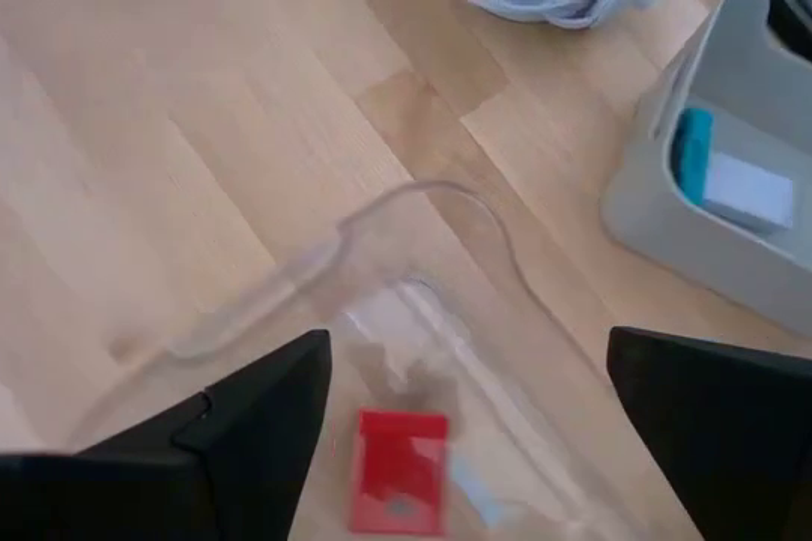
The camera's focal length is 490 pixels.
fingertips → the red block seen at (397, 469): 146 millimetres
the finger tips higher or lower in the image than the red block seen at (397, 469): higher
